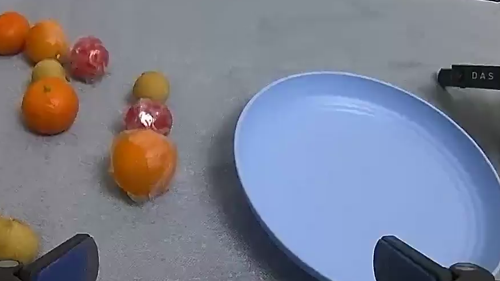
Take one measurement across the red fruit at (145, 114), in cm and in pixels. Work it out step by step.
Actual size ≈ 3.1 cm
Edges: (126, 112), (172, 119)
Apparent size = sqrt((172 - 126)^2 + (119 - 112)^2) = 47 px
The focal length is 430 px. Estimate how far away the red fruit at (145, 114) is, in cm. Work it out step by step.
Distance = focal length * actual size / apparent size = 430 * 3.1 / 47 = 28.4 cm
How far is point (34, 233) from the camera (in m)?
0.196
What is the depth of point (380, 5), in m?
0.513
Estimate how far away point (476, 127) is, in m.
0.359
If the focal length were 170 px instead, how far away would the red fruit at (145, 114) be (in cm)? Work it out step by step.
Distance = focal length * actual size / apparent size = 170 * 3.1 / 47 = 11.2 cm
